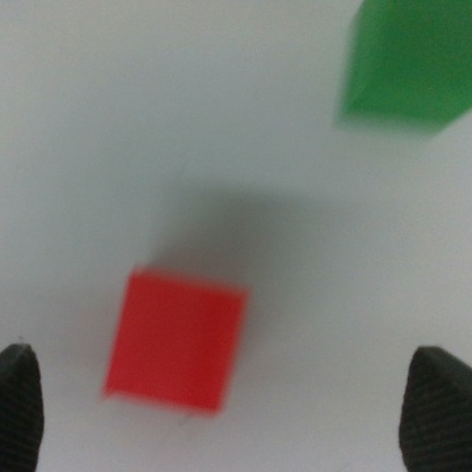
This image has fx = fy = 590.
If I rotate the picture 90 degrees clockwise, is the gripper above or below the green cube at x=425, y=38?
above
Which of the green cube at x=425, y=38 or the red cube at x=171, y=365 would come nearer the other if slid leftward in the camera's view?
the green cube
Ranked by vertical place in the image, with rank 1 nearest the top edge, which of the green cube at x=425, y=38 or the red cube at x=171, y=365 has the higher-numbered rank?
the red cube
